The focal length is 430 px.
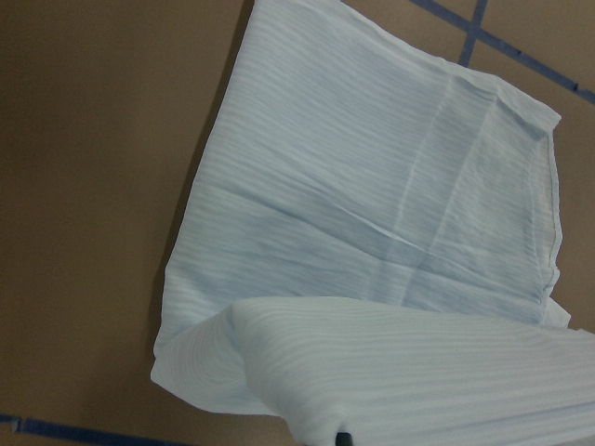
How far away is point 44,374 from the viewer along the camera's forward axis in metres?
0.299

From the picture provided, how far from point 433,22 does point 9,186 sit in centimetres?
34.5

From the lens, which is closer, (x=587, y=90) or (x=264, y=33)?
(x=264, y=33)

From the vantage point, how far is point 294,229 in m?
0.338

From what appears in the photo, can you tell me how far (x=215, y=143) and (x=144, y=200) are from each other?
65 mm

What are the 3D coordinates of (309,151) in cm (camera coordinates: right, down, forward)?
(0.9, -5.7, 33.7)

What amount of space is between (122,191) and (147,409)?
0.161m

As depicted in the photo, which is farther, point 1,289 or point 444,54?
point 444,54

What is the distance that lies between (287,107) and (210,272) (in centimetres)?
13.8

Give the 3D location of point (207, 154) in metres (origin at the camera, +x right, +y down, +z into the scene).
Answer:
(-0.066, -0.052, 0.315)

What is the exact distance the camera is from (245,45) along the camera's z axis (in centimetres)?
31.8

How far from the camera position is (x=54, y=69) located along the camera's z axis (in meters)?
0.286

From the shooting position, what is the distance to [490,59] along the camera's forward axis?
382 mm

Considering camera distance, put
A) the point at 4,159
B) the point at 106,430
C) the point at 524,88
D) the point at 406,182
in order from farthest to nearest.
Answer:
the point at 524,88, the point at 406,182, the point at 106,430, the point at 4,159

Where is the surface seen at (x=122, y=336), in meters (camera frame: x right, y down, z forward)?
(-0.126, 0.080, 0.311)

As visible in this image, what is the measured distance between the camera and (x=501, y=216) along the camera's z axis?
0.391 m

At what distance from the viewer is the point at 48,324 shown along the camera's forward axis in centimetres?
29.7

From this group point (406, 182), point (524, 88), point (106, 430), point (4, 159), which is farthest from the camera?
point (524, 88)

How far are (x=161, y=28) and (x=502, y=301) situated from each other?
36.6cm

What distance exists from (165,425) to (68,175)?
7.67 inches

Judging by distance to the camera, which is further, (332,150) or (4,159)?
(332,150)

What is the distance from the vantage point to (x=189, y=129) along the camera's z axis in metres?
0.314

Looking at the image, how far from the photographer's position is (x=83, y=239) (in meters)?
0.299
